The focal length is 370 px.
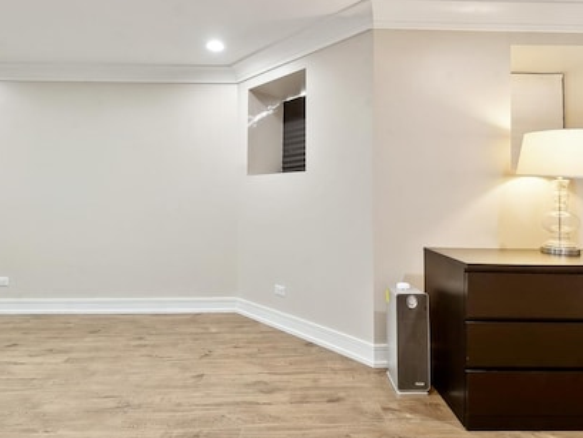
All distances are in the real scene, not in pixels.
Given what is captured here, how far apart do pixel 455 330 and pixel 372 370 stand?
81 centimetres

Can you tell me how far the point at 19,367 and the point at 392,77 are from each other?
3424mm

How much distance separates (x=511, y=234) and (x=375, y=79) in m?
1.50

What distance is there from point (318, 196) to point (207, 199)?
1454 mm

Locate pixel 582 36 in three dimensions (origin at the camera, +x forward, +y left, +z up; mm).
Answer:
(2606, -2111, 1333)

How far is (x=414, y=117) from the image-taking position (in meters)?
2.67

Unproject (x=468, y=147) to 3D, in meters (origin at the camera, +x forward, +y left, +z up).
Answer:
(2.67, -1.28, 0.53)

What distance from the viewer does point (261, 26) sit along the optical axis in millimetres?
2913

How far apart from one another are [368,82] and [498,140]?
3.38 feet

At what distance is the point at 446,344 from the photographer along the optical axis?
228 cm

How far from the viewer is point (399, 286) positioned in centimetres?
249

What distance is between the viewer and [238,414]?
85.6 inches

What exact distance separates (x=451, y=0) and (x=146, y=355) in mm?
3454

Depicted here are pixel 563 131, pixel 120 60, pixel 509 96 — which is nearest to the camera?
pixel 563 131

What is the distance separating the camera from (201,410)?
2221 mm

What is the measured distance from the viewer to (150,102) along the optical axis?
13.0ft

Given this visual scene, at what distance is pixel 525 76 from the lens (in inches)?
114

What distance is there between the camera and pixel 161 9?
263cm

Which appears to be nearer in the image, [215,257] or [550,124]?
[550,124]

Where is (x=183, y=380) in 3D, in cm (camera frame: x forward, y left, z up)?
(257, 73, -107)

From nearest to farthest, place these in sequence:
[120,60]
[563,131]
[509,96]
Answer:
[563,131] → [509,96] → [120,60]

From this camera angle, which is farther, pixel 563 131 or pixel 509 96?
pixel 509 96

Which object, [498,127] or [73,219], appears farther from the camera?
[73,219]
